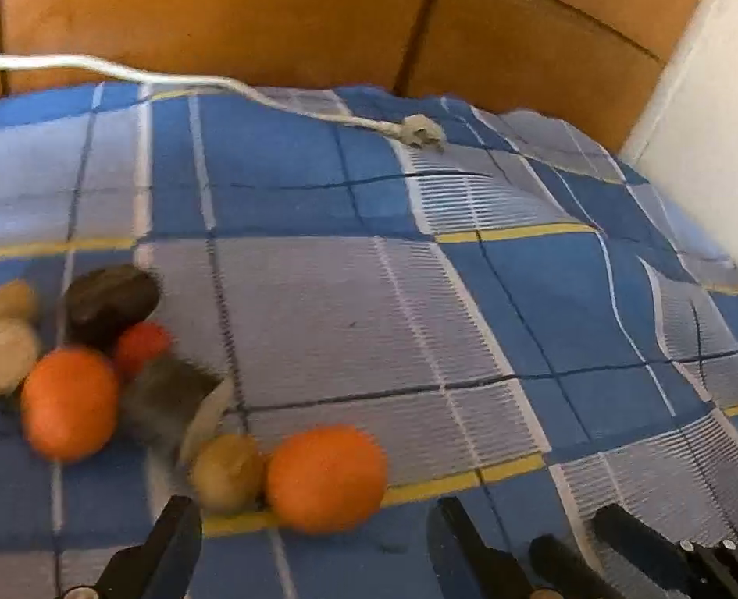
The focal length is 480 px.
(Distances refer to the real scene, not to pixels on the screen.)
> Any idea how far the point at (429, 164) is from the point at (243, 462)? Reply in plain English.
It's about 9.5in.
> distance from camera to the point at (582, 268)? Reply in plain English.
It's 12.4in away.
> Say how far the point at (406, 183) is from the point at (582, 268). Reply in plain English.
It comes to 5.3in.
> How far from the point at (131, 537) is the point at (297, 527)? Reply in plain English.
approx 2.3in
